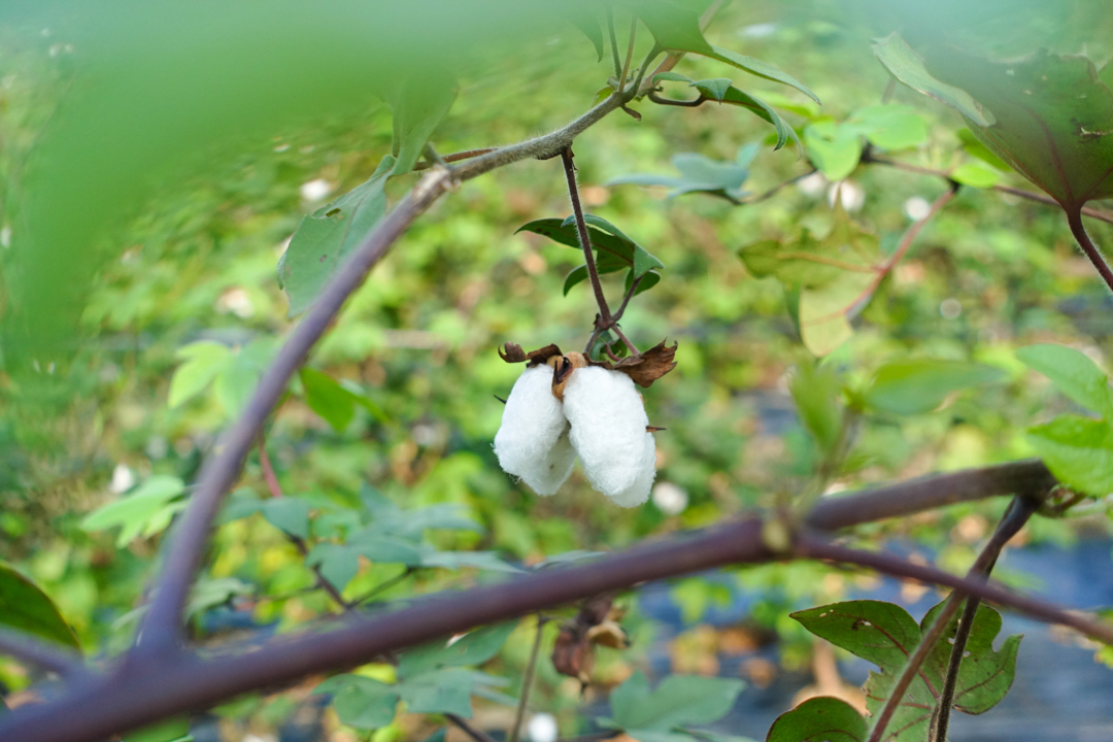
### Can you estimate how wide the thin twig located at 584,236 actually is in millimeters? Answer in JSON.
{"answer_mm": 3}

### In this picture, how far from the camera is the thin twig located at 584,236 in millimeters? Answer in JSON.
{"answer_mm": 283}

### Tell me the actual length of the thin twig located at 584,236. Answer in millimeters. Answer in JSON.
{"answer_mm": 53}

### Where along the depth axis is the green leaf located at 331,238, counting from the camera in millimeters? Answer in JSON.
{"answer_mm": 247}

